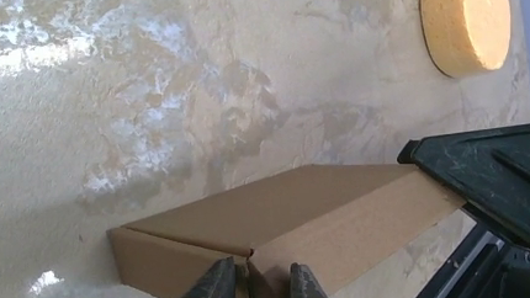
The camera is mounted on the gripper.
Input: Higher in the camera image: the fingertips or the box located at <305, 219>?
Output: the box located at <305, 219>
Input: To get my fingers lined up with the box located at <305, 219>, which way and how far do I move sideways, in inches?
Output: 0.6 in to the right
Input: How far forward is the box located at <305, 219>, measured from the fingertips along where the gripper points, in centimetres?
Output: 2.5 cm
